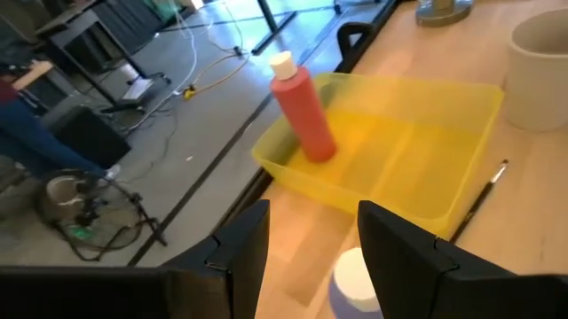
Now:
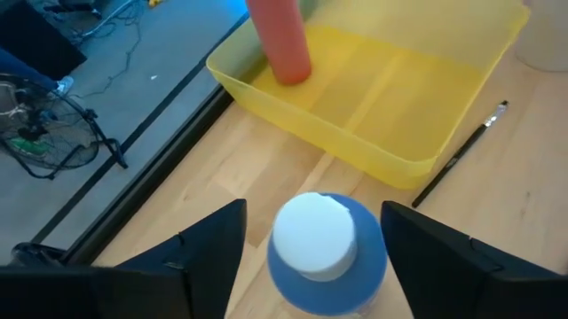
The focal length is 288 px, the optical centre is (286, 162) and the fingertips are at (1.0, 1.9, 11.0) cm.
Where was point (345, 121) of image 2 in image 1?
[370, 190]
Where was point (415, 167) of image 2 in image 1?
[433, 224]
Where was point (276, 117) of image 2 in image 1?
[311, 191]
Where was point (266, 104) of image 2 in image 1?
[301, 181]
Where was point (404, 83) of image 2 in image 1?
[416, 152]
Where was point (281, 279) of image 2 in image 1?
[340, 312]
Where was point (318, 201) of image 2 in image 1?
[358, 253]
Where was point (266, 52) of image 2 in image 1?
[298, 138]
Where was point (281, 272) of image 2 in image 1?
[339, 302]
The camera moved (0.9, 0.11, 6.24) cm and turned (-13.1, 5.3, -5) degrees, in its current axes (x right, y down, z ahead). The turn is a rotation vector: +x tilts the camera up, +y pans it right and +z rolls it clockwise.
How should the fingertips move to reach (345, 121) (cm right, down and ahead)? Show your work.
Match in image 1: (370, 190)
Lens distortion: small
Without the rotation = (370, 190) rotated by (13.1, -5.3, 5) degrees = (342, 130)
Shift in y = 130 − 121 = 9 px, too small to triangulate
Estimated depth ≈ 31.0 cm
Right of the camera = (x − centre x) × depth ÷ focal length = (345 − 286) × 31.0 ÷ 288 = 6.4 cm
Down from the camera = (y − centre y) × depth ÷ focal length = (121 − 162) × 31.0 ÷ 288 = -4.4 cm
From the fingertips = (right, down, depth) − fingertips = (6.4, -4.4, 31.0) − (1.0, 1.9, 11.0) = (5.4, -6.3, 20.0) cm
Is that point where the fingertips would close? no
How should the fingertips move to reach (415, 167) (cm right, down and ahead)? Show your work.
Match in image 1: (433, 224)
Lens distortion: small
Without the rotation = (433, 224) rotated by (13.1, -5.3, 5) degrees = (395, 167)
Shift in x = 395 − 415 = -20 px
Pixels from centre = 395 − 286 = 109 px
Depth = (focal length × move right − pixels from centre × move ahead) ÷ shift = (288 × 0.9 − 109 × 6.24) ÷ (-20) = (259.2 − 680.16) ÷ (-20) = -420.96 ÷ (-20) = 21.0 cm
Right of the camera = (x − centre x) × depth ÷ focal length = (415 − 286) × 21.0 ÷ 288 = 9.4 cm
Down from the camera = (y − centre y) × depth ÷ focal length = (167 − 162) × 21.0 ÷ 288 = 0.4 cm
From the fingertips = (right, down, depth) − fingertips = (9.4, 0.4, 21.0) − (1.0, 1.9, 11.0) = (8.4, -1.5, 10.0) cm
Is that point where the fingertips would close? no
